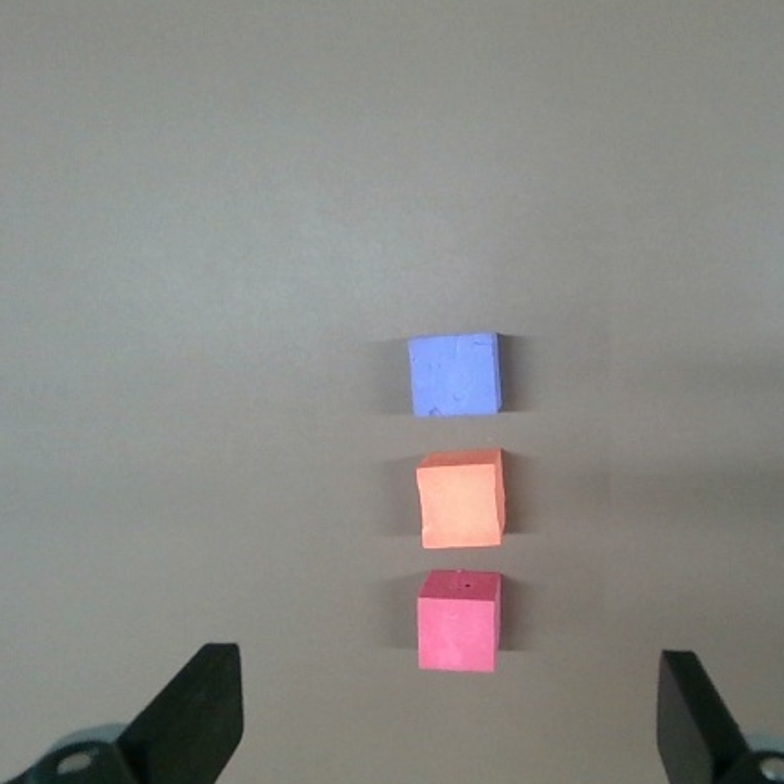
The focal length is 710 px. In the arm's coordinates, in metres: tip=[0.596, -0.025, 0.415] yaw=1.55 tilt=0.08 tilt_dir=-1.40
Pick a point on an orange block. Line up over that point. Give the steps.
Orange block: at (459, 483)
Where the gripper would land: (521, 445)
Gap right in the image ≈ -0.045 m
Gap up in the image ≈ -0.020 m
Image right, in the arm's axes = (cos(yaw), sin(yaw)) = (cos(1.55), sin(1.55)) = (0.021, 1.000)
Image up, in the arm's axes = (-sin(yaw), cos(yaw)) = (-1.000, 0.021)
Move = gap right · image right + gap up · image up = -0.045 · (0.021, 1.000) + (-0.020) · (-1.000, 0.021) = (0.019, -0.045) m
Goal = tip + move = (0.596, -0.025) + (0.019, -0.045) = (0.615, -0.070) m
Length of the move = √(0.019² + (-0.045)²) = 0.049 m
Already lined up (within 0.02 m)? 0.049 ≥ 0.02, so no
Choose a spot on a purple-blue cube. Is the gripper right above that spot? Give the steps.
Purple-blue cube: at (450, 368)
Where the gripper would land: (521, 445)
Gap right in the image ≈ -0.049 m
Gap up in the image ≈ 0.066 m
Image right, in the arm's axes = (cos(yaw), sin(yaw)) = (cos(1.55), sin(1.55)) = (0.021, 1.000)
Image up, in the arm's axes = (-sin(yaw), cos(yaw)) = (-1.000, 0.021)
Move = gap right · image right + gap up · image up = -0.049 · (0.021, 1.000) + 0.066 · (-1.000, 0.021) = (-0.067, -0.048) m
Goal = tip + move = (0.596, -0.025) + (-0.067, -0.048) = (0.529, -0.073) m
Length of the move = √((-0.067)² + (-0.048)²) = 0.082 m
Lined up (within 0.02 m)? 0.082 ≥ 0.02, so no
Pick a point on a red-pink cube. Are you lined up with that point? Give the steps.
Red-pink cube: at (459, 602)
Where the gripper would land: (521, 445)
Gap right in the image ≈ -0.049 m
Gap up in the image ≈ -0.114 m
Image right, in the arm's axes = (cos(yaw), sin(yaw)) = (cos(1.55), sin(1.55)) = (0.021, 1.000)
Image up, in the arm's axes = (-sin(yaw), cos(yaw)) = (-1.000, 0.021)
Move = gap right · image right + gap up · image up = -0.049 · (0.021, 1.000) + (-0.114) · (-1.000, 0.021) = (0.113, -0.051) m
Goal = tip + move = (0.596, -0.025) + (0.113, -0.051) = (0.709, -0.076) m
Length of the move = √(0.113² + (-0.051)²) = 0.124 m
Lined up (within 0.02 m)? 0.124 ≥ 0.02, so no
